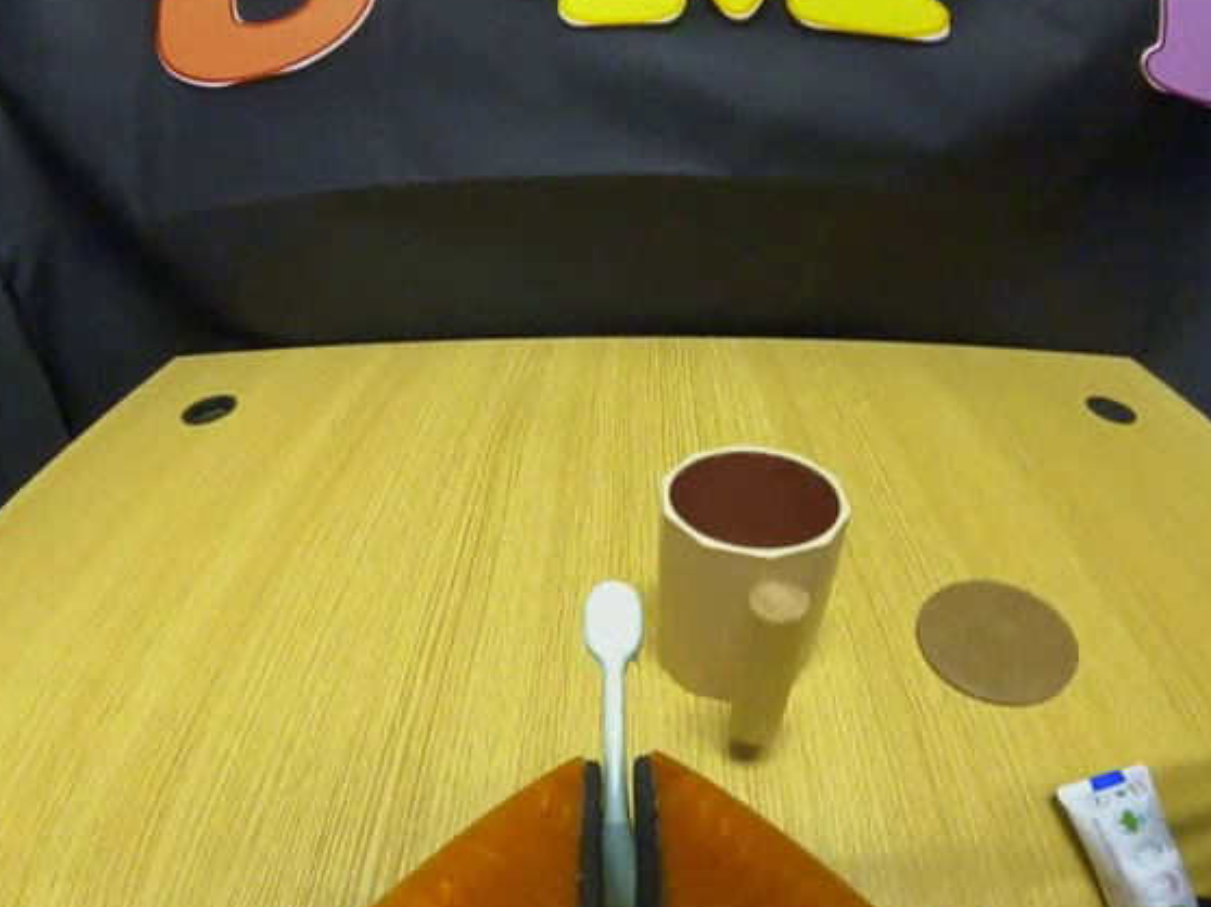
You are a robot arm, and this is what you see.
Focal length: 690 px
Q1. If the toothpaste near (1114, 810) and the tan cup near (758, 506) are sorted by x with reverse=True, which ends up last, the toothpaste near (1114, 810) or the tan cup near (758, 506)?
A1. the tan cup

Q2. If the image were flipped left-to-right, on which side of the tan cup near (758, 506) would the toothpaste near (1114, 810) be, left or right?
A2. left

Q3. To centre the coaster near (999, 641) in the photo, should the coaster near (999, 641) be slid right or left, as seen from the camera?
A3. left

